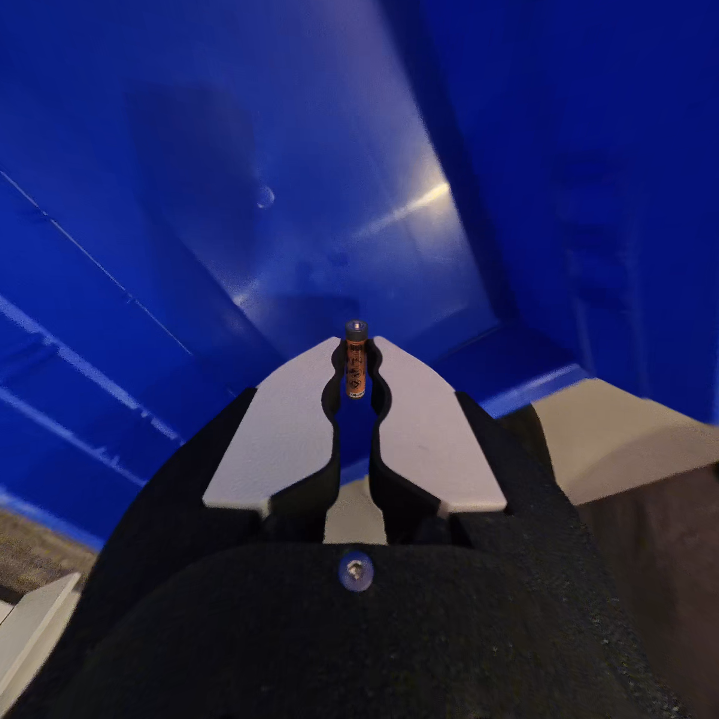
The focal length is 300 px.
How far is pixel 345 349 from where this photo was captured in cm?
12.8

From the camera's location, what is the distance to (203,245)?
0.507ft

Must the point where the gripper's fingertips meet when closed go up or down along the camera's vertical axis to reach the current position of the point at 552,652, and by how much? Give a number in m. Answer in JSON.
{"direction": "down", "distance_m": 0.048}

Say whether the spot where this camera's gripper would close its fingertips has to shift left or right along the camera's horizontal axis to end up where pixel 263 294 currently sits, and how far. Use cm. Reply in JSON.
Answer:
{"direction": "left", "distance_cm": 5.3}

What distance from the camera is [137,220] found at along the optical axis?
14.7 cm

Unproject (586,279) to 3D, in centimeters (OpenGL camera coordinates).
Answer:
(8.6, 3.0, -11.5)

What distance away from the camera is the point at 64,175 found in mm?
136

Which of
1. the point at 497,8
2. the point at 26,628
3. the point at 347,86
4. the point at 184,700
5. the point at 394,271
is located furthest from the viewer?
the point at 26,628

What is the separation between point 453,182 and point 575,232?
0.213 feet

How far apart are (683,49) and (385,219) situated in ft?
0.356

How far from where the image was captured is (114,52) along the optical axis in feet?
0.383

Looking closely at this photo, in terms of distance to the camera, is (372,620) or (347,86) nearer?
(372,620)

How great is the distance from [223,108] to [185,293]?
0.088m

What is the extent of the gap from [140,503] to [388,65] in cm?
17.2

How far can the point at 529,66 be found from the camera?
8.8cm

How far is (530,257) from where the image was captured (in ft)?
0.458

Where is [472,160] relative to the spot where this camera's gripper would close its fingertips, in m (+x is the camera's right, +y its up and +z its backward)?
(0.053, 0.084, 0.005)

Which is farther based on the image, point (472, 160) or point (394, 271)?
point (394, 271)

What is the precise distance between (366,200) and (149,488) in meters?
0.144

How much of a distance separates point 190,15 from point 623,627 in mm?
211

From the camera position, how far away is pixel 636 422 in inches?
9.51

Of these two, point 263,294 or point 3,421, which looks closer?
point 3,421

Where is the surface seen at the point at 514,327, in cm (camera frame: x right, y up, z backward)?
(9.4, 1.9, -18.2)

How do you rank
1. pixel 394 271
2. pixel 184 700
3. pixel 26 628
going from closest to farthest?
pixel 184 700 < pixel 394 271 < pixel 26 628

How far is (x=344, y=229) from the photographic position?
0.509ft

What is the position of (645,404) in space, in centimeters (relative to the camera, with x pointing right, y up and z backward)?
(22.0, -3.5, -23.3)

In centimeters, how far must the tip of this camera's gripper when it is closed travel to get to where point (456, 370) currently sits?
7.2
